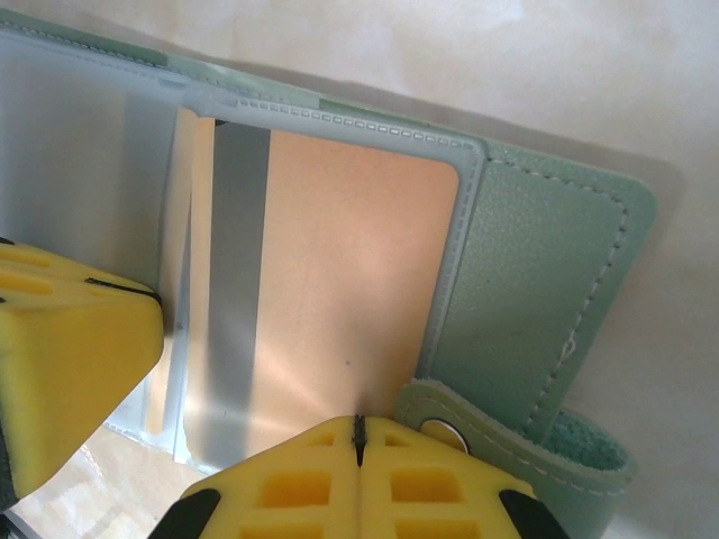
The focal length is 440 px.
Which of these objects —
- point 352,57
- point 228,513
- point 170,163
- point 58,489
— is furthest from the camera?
point 58,489

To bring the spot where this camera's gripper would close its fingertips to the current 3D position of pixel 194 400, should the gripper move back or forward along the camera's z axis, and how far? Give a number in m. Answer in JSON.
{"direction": "forward", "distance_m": 0.025}

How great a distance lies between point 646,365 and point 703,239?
0.02 metres

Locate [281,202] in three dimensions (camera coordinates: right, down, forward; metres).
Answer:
(-0.016, -0.015, 0.093)

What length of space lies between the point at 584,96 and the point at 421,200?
0.03 metres

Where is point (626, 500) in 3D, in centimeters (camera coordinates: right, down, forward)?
(4.8, 4.1, 7.9)

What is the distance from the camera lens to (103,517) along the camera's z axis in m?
0.15

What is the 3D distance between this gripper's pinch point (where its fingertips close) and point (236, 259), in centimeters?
4.9

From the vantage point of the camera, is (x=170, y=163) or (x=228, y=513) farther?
(x=170, y=163)

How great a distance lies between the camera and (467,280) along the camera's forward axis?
80 mm

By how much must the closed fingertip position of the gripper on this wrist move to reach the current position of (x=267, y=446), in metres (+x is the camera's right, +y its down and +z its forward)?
(-0.023, 0.008, 0.016)

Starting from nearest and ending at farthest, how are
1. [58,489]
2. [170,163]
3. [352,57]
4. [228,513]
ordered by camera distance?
[228,513]
[352,57]
[170,163]
[58,489]

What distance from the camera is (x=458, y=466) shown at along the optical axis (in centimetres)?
6.9

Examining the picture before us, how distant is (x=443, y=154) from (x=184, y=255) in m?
0.07

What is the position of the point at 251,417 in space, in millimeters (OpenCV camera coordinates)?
(-27, 35, 109)

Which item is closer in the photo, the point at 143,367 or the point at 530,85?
the point at 530,85

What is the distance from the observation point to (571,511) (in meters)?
0.07

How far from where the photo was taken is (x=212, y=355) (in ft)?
0.36

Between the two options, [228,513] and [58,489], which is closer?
[228,513]

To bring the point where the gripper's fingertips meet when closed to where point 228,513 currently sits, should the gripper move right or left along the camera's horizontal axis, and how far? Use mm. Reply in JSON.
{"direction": "left", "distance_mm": 18}

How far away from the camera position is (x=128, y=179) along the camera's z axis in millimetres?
110

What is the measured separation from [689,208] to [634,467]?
43mm

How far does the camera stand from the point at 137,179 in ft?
0.36

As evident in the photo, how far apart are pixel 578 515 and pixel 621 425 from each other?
0.69 inches

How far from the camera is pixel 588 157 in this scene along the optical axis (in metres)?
0.07

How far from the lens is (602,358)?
75mm
